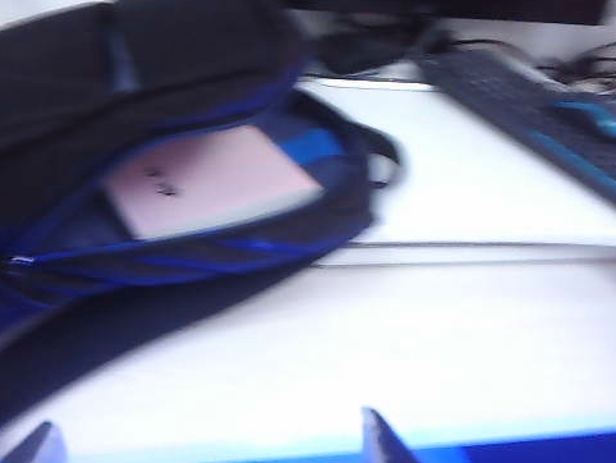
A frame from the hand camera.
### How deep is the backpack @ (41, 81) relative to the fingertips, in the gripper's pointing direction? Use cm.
35.8 cm forward.

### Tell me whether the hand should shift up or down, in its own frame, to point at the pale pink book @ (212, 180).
Move down.

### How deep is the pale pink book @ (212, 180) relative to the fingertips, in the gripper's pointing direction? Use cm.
35.9 cm forward.

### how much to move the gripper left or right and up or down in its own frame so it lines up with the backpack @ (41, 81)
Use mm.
Move 164 mm left and 56 mm down.

